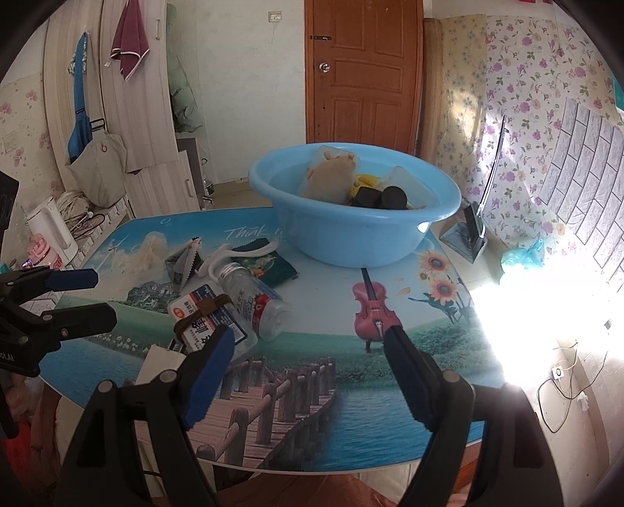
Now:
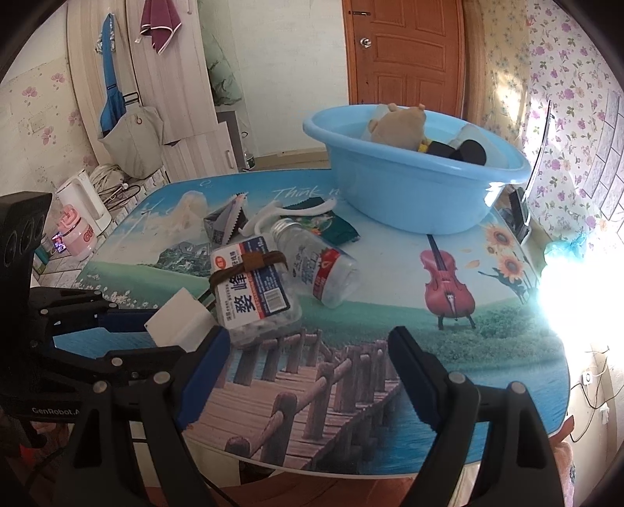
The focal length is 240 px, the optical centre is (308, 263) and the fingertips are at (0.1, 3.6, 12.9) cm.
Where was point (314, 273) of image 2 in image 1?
[251, 314]
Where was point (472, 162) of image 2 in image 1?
[393, 209]
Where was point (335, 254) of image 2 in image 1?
[266, 298]
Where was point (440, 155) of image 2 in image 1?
[362, 205]
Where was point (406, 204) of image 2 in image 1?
[337, 246]
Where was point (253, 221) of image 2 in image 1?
[207, 263]
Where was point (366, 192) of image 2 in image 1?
[304, 234]
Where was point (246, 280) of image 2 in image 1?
[206, 323]
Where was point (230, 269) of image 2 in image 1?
[190, 317]
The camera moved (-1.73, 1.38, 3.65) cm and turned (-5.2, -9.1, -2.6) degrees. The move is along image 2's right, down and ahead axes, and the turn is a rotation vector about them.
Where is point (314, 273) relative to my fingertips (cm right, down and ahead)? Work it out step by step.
In image 1: (251, 314)
Lens distortion: too large to triangulate
Depth ≈ 15.7 cm
Right of the camera = (x - centre x) · depth / focal length = (314 - 308) · 15.7 / 240 = 0.4 cm
Down from the camera = (y - centre y) · depth / focal length = (273 - 263) · 15.7 / 240 = 0.7 cm
From the fingertips = (right, down, depth) - fingertips = (0.4, 0.7, 15.7) - (0.1, 3.6, 12.9) = (0.3, -2.9, 2.8) cm
Between the fingers? no
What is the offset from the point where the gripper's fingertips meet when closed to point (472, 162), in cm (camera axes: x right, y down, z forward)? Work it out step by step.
In image 1: (393, 209)
Lens distortion: too large to triangulate
Depth ≈ 12.9 cm
Right of the camera ≈ 11.5 cm
Down from the camera ≈ -7.1 cm
From the fingertips = (right, down, depth) - fingertips = (11.5, -7.1, 12.9) - (0.1, 3.6, 12.9) = (11.4, -10.7, 0.0) cm
Between the fingers? no
